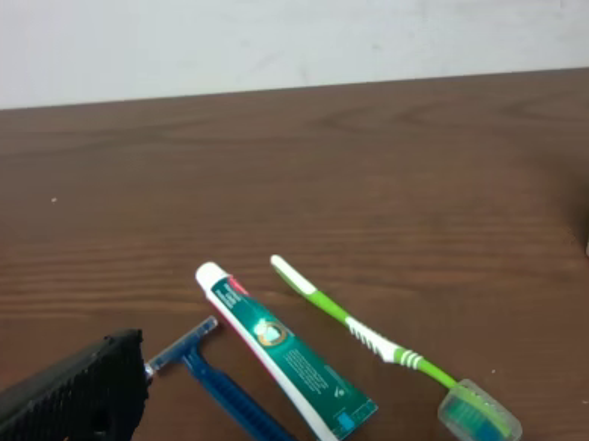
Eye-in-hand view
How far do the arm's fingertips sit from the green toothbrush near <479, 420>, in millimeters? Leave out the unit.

172

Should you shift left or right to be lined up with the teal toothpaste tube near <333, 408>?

left

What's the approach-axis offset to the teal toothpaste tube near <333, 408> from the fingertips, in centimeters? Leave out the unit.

10.2

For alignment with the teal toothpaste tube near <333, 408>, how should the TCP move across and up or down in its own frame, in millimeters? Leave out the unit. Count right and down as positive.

(-17, 143)

